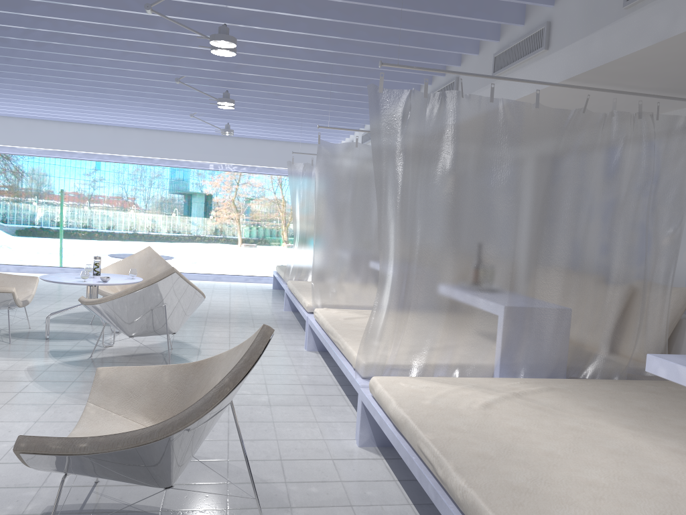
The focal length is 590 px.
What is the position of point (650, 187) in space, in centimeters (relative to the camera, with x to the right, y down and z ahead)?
(171, -39, 330)

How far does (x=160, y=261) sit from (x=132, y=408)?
411 centimetres

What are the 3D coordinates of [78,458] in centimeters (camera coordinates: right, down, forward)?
(-78, 59, 175)

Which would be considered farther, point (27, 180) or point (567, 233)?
point (27, 180)

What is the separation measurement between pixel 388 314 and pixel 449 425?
0.88 metres

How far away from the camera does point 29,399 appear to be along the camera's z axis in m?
3.48

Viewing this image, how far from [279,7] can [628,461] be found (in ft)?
10.4

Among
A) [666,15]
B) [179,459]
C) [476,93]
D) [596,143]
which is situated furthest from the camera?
[476,93]

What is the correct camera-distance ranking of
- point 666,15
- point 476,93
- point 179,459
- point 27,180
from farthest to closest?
point 27,180 > point 476,93 > point 666,15 > point 179,459

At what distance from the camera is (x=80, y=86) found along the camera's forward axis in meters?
6.82

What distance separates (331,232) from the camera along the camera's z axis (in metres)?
5.27

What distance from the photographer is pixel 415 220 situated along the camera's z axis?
10.3ft

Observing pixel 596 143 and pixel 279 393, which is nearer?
pixel 596 143

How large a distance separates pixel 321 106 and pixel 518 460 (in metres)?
5.64

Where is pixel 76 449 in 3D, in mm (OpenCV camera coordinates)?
(-775, 557, 1725)

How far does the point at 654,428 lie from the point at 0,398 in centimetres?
343

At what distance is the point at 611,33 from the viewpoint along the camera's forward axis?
2.84 m

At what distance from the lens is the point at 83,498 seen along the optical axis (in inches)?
92.6

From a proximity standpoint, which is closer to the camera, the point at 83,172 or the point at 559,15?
the point at 559,15

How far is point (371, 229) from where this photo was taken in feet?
17.5

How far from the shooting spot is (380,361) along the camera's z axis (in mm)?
3117

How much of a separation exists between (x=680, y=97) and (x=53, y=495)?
149 inches

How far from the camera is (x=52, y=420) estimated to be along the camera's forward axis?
3171 mm
